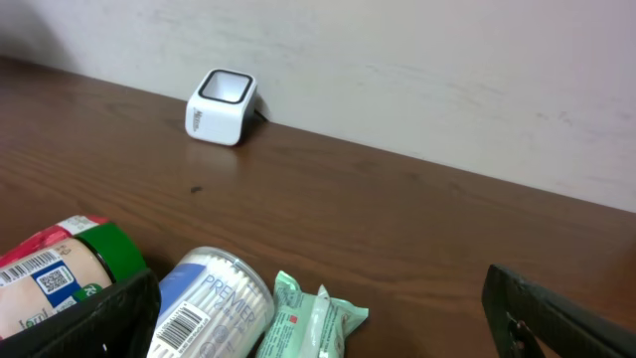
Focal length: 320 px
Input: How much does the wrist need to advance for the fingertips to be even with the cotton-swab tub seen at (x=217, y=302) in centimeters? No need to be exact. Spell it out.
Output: seven centimetres
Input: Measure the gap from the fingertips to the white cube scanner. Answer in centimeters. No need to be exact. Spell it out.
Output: forty-four centimetres
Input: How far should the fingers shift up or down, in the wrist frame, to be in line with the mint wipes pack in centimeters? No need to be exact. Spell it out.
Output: down by twelve centimetres
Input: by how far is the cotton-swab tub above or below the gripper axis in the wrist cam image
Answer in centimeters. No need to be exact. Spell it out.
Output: down by eight centimetres
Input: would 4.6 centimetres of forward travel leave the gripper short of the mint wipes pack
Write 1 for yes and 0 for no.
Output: 1
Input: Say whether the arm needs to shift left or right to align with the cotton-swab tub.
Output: left
